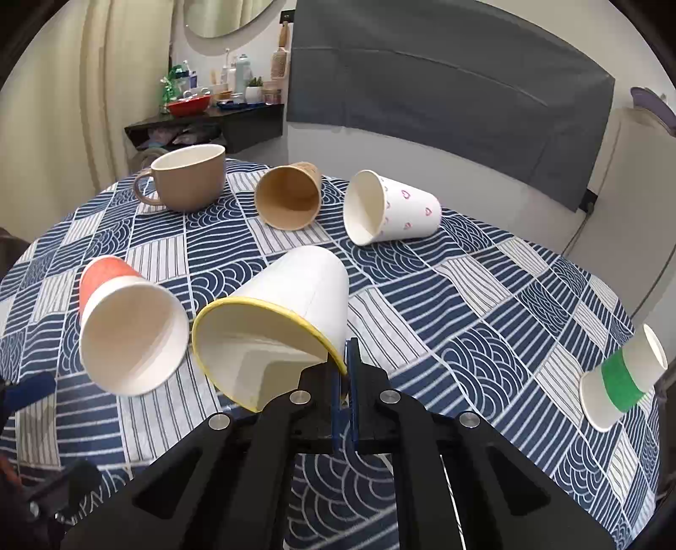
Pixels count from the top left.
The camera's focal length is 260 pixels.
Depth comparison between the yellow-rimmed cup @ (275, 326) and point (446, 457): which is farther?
The yellow-rimmed cup @ (275, 326), it's more distant.

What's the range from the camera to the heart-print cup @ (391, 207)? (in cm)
Looks like 22.4 centimeters.

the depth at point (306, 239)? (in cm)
The depth is 26.7 centimeters.

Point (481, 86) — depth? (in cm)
Roughly 55.1 centimeters.

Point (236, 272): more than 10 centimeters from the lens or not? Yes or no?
yes

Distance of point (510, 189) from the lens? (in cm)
It's 72.5 centimeters away.

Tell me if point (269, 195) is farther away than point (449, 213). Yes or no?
no

